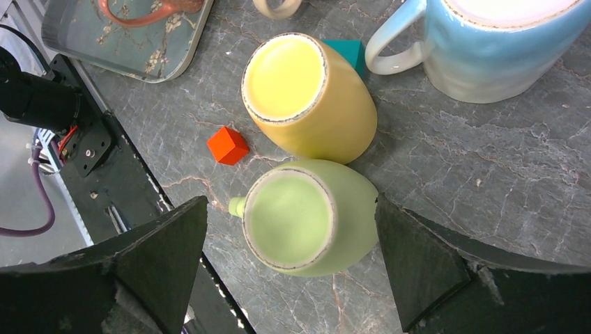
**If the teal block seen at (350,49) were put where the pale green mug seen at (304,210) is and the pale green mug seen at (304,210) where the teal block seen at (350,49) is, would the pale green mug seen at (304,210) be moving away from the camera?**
Yes.

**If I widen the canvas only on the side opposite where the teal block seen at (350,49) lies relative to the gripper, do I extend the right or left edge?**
Left.

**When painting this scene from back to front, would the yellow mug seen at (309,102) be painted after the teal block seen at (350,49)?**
Yes.

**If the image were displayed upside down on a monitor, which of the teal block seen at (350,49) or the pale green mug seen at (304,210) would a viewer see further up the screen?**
The pale green mug.

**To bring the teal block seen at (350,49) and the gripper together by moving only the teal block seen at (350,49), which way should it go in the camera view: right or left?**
Left.

